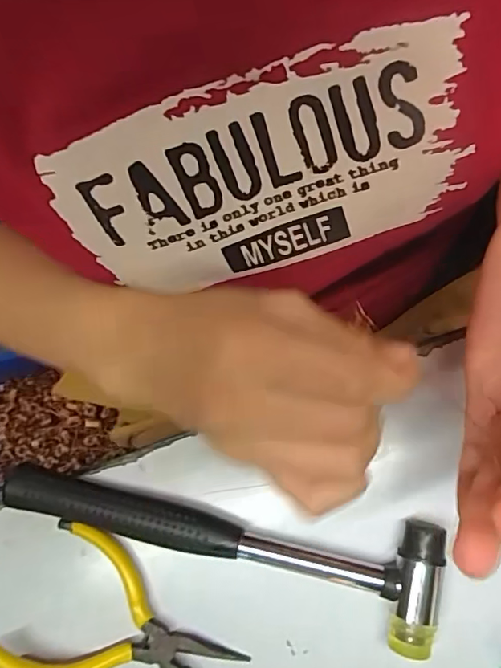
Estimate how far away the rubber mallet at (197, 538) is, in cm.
26.8
